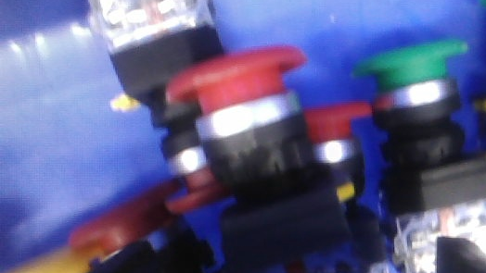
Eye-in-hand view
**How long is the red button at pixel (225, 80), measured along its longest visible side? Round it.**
4 cm

